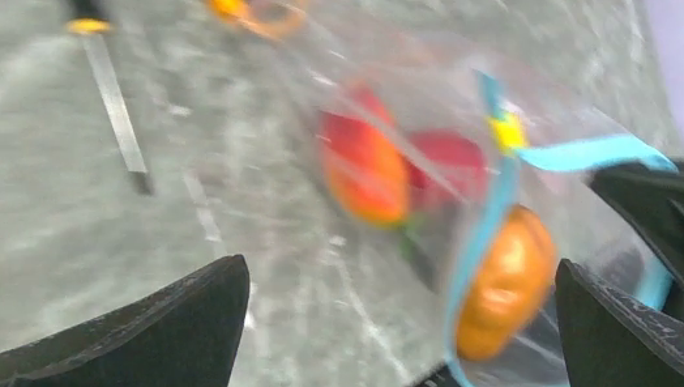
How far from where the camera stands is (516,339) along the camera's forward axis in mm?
294

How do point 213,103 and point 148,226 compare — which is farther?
point 213,103

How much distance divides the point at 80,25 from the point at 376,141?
0.599 feet

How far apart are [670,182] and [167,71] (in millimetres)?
305

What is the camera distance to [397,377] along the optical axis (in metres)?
0.445

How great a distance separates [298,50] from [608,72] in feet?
1.295

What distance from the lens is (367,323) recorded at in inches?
17.18

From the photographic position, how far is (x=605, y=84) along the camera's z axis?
24.03 inches

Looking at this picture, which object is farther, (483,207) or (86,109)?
(86,109)

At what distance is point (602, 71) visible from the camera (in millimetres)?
610

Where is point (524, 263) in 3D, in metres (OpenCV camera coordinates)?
(0.094, 0.036, 0.279)

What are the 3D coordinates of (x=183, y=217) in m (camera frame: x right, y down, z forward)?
(-0.100, 0.016, 0.379)

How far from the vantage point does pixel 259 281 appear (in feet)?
1.308

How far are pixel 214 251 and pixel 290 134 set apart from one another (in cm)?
9.9

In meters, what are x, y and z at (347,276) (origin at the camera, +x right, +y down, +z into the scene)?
(0.006, 0.063, 0.431)

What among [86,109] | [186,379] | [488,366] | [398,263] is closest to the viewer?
[186,379]

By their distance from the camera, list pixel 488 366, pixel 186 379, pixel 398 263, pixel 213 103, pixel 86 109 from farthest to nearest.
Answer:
pixel 398 263 > pixel 213 103 > pixel 86 109 > pixel 488 366 > pixel 186 379

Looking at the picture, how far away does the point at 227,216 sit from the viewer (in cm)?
39.2

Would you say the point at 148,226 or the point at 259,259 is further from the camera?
the point at 259,259

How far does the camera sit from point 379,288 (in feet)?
1.457

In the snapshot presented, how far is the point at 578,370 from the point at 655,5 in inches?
27.79

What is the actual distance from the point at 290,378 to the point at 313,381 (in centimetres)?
1.8

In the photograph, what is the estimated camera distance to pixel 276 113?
0.415 m
